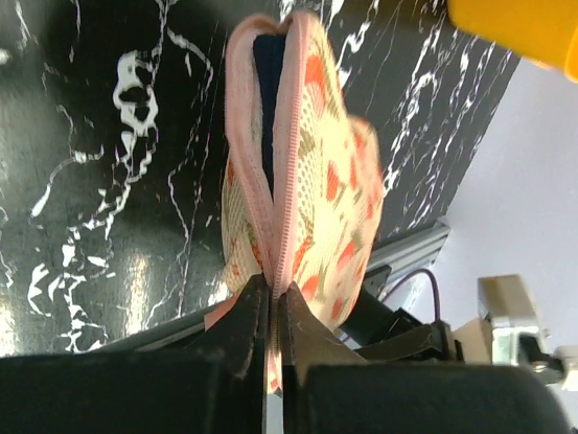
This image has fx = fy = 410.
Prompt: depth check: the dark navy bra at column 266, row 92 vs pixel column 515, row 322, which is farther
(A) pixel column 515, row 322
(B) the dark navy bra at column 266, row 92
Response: A

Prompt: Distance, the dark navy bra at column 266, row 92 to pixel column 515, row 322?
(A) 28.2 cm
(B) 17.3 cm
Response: B

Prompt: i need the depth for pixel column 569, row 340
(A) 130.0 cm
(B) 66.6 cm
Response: B

